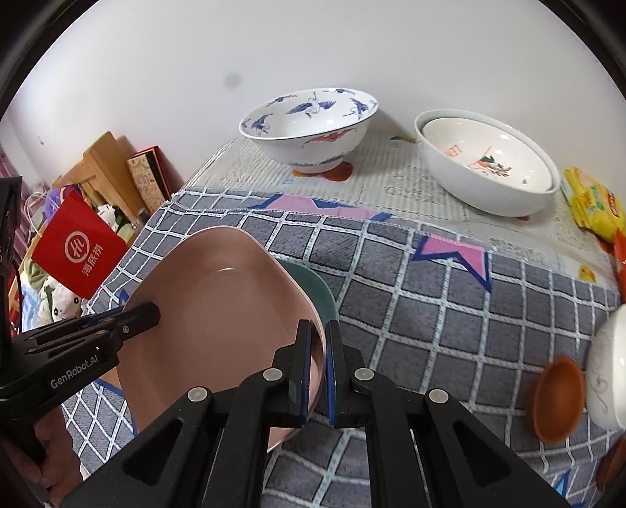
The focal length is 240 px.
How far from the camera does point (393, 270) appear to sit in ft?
0.655

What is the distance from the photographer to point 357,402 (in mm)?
67

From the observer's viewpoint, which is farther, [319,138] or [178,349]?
[319,138]

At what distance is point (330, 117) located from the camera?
32.4cm

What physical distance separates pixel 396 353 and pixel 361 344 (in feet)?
0.092

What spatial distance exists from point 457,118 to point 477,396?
1.125ft

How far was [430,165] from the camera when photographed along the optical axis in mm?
219

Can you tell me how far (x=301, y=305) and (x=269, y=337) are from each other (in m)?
0.032

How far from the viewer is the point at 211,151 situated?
1.594 ft

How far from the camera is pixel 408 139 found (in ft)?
1.068

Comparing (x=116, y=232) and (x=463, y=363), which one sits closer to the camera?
(x=463, y=363)

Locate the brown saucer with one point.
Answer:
(558, 399)

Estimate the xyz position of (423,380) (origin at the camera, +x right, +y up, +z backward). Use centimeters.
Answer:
(7.7, -8.4, -14.9)

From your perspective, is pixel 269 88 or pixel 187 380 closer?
pixel 187 380

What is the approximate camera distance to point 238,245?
152mm

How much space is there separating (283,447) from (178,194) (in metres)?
0.362

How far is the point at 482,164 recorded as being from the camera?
25.6cm

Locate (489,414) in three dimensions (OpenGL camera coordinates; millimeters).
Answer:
(129, -112, -121)
